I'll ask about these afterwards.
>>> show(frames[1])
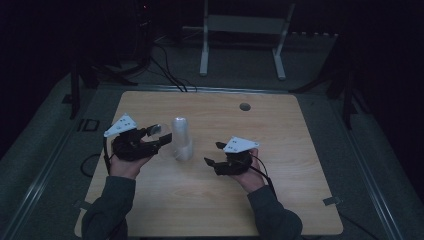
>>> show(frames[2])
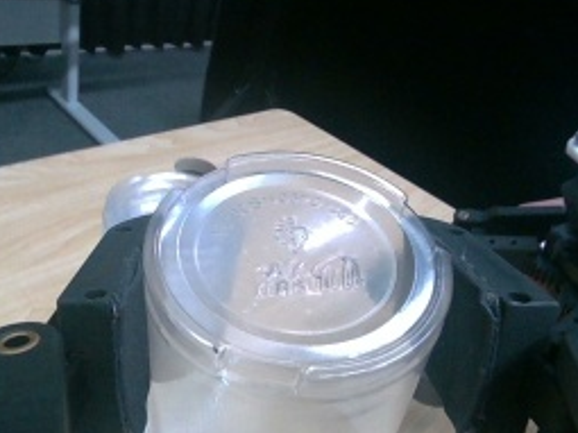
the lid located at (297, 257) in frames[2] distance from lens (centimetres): 9.1
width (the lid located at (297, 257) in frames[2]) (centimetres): 5.2
